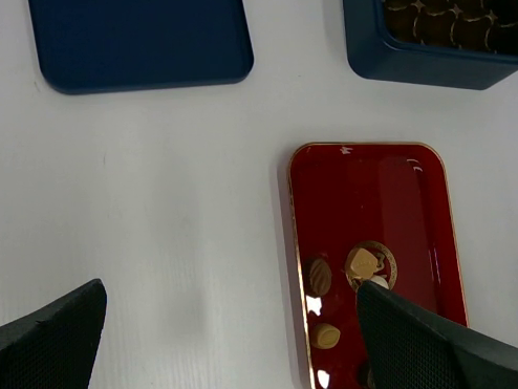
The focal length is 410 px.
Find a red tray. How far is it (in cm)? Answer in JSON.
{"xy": [375, 197], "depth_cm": 40.0}
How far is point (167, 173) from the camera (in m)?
0.35
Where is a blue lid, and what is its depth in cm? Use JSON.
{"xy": [105, 40], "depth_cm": 35.3}
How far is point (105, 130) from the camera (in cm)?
34.6
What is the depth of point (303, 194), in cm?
38.1
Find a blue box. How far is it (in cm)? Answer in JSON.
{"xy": [384, 57], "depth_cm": 38.1}
